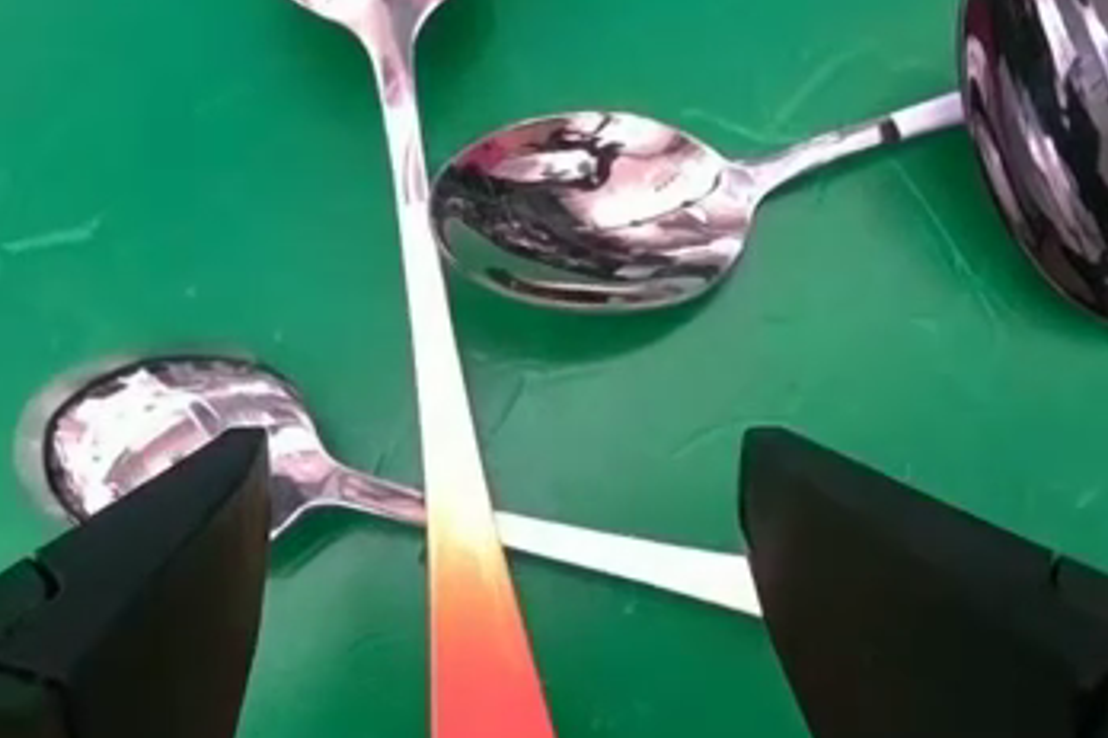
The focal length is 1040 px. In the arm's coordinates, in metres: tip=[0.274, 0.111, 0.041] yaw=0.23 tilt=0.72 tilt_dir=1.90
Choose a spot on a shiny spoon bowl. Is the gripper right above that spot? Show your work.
Shiny spoon bowl: pixel (119, 423)
Spot straight below the gripper: (508, 523)
Offset right in the image ≈ -0.058 m
Offset up in the image ≈ 0.017 m
Image right, in the arm's axes = (cos(yaw), sin(yaw)) = (cos(0.23), sin(0.23)) = (0.974, 0.228)
Image up, in the arm's axes = (-sin(yaw), cos(yaw)) = (-0.228, 0.974)
Move = offset right × image right + offset up × image up = -0.058 × (0.974, 0.228) + 0.017 × (-0.228, 0.974) = (-0.060, 0.003) m
Goal = tip + move = (0.274, 0.111) + (-0.060, 0.003) = (0.214, 0.114) m
Length of the move = √((-0.060)² + 0.003²) = 0.060 m
Lined up (within 0.02 m)? 0.060 ≥ 0.02, so no
